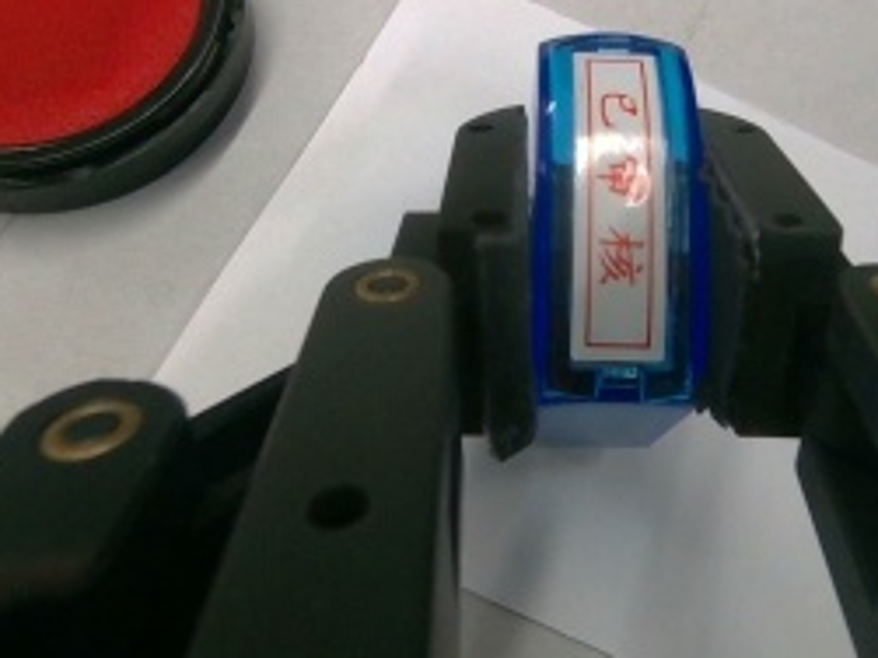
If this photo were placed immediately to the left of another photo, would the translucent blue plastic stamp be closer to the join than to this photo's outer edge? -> yes
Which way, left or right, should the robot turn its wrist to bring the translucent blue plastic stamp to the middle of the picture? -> right
